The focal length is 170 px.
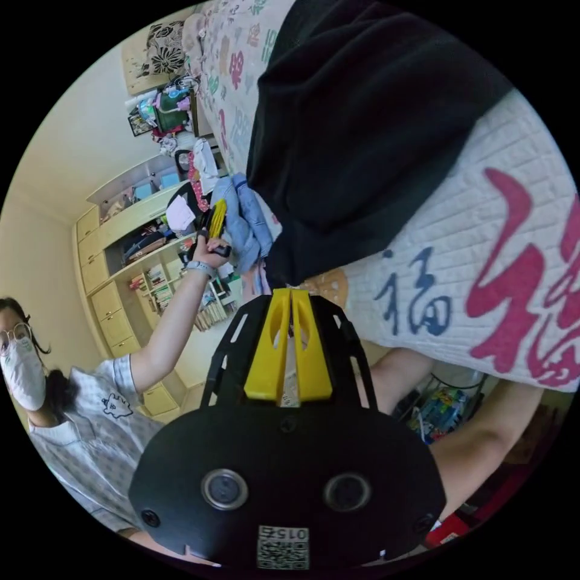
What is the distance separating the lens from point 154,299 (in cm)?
209.4

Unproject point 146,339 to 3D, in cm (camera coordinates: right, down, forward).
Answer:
(-209.9, 62.8, 194.3)

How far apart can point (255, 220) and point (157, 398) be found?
2817 millimetres

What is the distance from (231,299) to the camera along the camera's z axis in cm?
210.7

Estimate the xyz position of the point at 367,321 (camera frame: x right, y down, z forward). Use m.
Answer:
(0.106, 0.034, 0.221)

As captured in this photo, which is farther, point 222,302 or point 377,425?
point 222,302

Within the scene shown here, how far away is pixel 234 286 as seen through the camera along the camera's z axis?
2101 mm

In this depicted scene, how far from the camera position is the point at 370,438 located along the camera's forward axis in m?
0.039

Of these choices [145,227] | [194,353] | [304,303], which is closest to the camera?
[304,303]

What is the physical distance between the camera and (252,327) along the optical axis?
0.087 meters

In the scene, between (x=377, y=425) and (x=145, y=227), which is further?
(x=145, y=227)

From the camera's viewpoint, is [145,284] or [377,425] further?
[145,284]

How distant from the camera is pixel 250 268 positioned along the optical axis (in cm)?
50.4

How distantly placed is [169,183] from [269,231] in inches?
94.94

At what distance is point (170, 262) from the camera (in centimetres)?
221.5

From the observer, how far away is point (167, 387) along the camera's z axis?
6.035ft

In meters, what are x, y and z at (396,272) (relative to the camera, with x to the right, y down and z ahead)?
(0.106, -0.025, 0.152)

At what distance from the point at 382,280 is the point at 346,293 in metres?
0.077

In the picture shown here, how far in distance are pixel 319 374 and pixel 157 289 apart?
9.361ft

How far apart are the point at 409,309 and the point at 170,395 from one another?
2.792m

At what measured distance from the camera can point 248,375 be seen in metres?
0.066

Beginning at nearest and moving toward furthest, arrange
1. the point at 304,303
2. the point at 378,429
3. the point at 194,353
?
the point at 378,429 < the point at 304,303 < the point at 194,353
